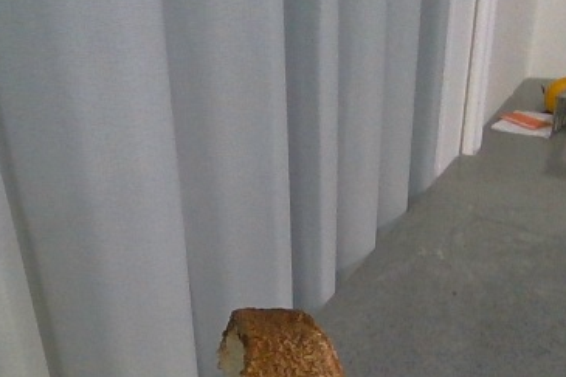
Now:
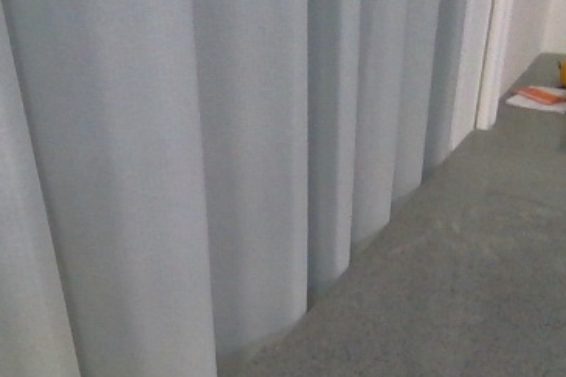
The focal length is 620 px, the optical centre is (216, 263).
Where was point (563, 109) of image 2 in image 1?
[547, 134]
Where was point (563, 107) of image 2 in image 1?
[547, 132]
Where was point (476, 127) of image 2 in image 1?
[462, 153]
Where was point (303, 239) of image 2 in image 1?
[285, 269]
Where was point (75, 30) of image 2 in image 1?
[49, 73]
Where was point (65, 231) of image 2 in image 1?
[44, 267]
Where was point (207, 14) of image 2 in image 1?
[183, 53]
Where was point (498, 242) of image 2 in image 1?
[482, 268]
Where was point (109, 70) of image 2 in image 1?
[83, 111]
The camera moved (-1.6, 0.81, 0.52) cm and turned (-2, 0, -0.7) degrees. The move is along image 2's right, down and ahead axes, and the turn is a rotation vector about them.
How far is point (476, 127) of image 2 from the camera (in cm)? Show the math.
In image 1: (462, 153)
Lens distortion: small
Without the rotation = (462, 153) rotated by (2, 0, 0.7) degrees = (465, 134)
Shift in x = 465 - 476 = -11 px
Pixels from centre = 465 - 216 = 249 px
Depth = (focal length × move right - pixels from centre × move ahead) / shift = (620 × (-1.6) - 249 × 0.52) / (-11) = (-992 - 129.48) / (-11) = -1121.48 / (-11) = 102.0 cm
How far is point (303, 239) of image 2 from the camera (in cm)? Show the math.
In image 1: (285, 269)
Lens distortion: small
Without the rotation = (285, 269) rotated by (2, 0, 0.7) degrees = (285, 248)
Shift in x = 285 - 303 = -18 px
Pixels from centre = 285 - 216 = 69 px
Depth = (focal length × move right - pixels from centre × move ahead) / shift = (620 × (-1.6) - 69 × 0.52) / (-18) = (-992 - 35.88) / (-18) = -1027.88 / (-18) = 57.1 cm
